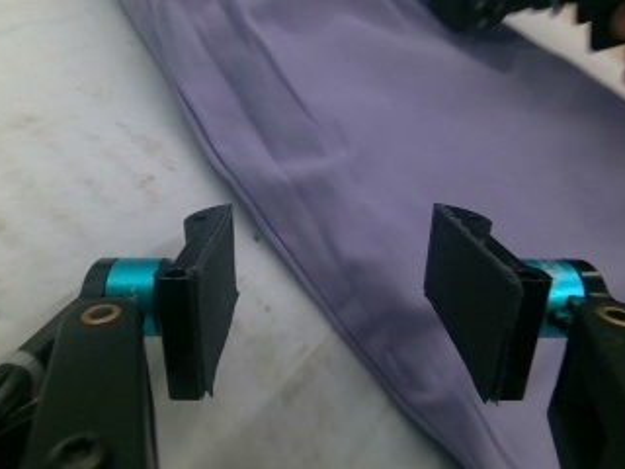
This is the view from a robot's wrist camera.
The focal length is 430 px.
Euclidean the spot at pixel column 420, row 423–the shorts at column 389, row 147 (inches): 3.4
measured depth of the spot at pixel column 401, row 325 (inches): 4.1
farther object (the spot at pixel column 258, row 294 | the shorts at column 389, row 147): shorts at column 389, row 147
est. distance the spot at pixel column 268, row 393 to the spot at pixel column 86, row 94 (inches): 4.1
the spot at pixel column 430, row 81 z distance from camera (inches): 7.2
